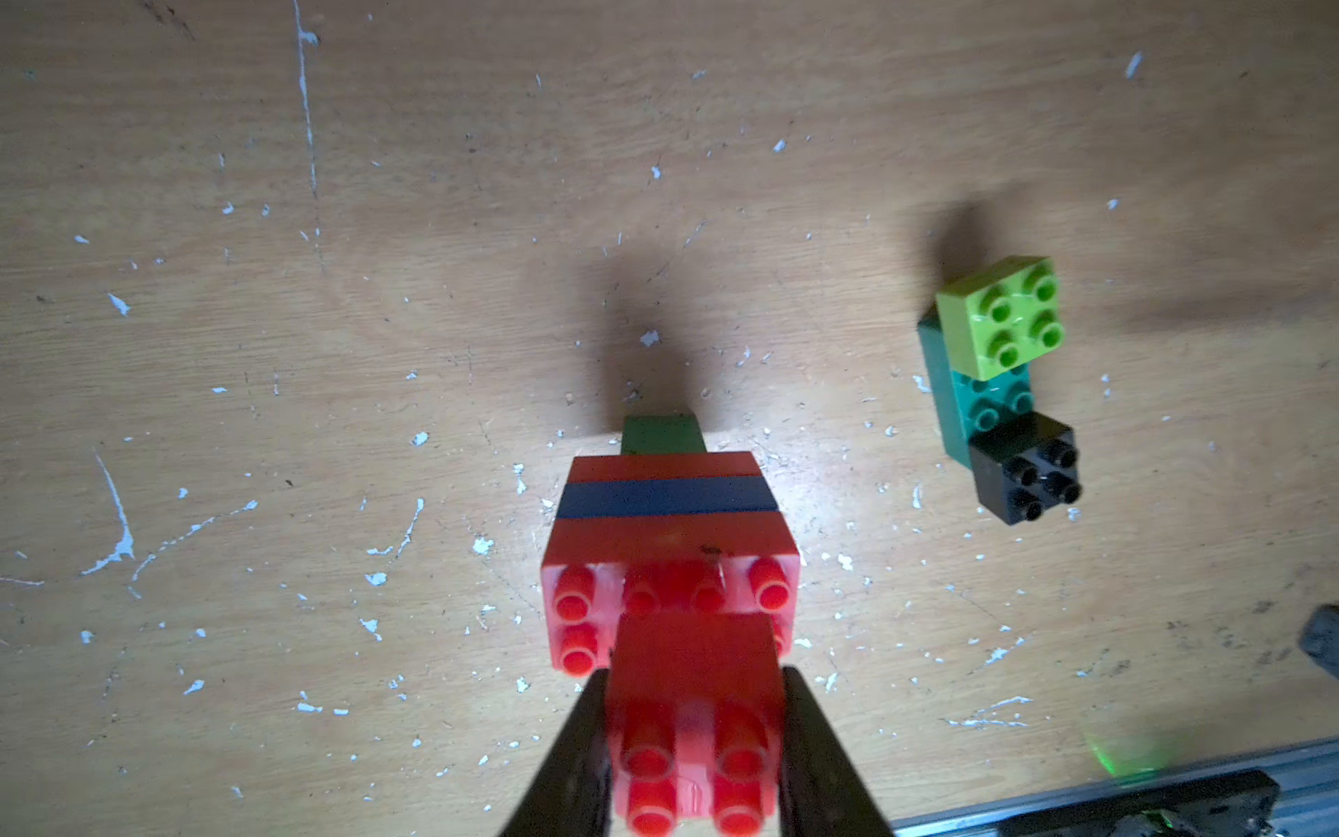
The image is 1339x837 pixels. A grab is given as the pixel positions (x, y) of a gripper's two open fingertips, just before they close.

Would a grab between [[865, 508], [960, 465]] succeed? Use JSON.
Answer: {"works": false, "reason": "finger_hits_object"}

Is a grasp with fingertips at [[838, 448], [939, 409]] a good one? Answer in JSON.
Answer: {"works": false, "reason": "finger_hits_object"}

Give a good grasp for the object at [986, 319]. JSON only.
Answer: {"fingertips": [[897, 421], [1061, 349]]}

